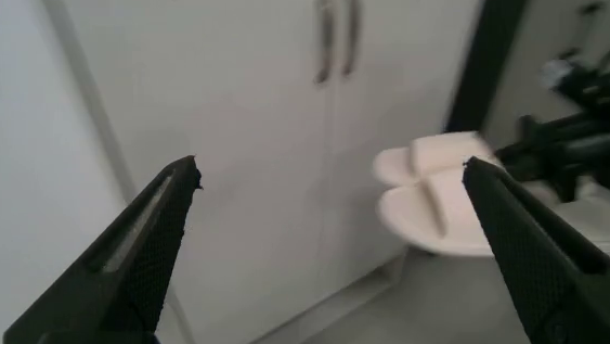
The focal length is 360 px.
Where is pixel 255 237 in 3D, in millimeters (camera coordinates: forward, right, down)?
(364, -52, 67)

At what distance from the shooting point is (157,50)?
0.220m

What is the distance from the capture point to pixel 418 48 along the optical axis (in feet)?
1.201

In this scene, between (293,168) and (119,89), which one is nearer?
(119,89)

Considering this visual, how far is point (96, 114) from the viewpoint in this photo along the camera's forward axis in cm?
21.5

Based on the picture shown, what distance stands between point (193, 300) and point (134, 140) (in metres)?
0.193

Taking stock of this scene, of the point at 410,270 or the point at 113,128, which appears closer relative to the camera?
the point at 113,128

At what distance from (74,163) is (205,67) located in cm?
10.4

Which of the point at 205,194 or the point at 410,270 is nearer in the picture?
the point at 205,194

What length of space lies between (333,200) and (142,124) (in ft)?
0.763

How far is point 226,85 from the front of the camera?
260 millimetres

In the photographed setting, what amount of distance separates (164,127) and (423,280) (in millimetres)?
705

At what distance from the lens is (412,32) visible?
0.350 meters

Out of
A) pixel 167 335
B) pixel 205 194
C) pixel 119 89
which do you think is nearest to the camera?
pixel 119 89

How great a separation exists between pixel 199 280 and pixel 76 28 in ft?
0.797

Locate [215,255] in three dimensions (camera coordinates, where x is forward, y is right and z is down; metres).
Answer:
(0.341, -0.088, 0.081)

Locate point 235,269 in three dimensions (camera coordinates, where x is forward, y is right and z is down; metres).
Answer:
(0.372, -0.074, 0.104)

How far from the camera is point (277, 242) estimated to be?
39.1 cm

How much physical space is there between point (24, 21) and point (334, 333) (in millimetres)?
663

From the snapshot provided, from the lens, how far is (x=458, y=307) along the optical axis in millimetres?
739

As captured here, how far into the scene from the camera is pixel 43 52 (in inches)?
7.33

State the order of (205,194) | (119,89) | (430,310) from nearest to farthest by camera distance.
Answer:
(119,89) → (205,194) → (430,310)

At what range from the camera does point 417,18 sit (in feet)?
1.135
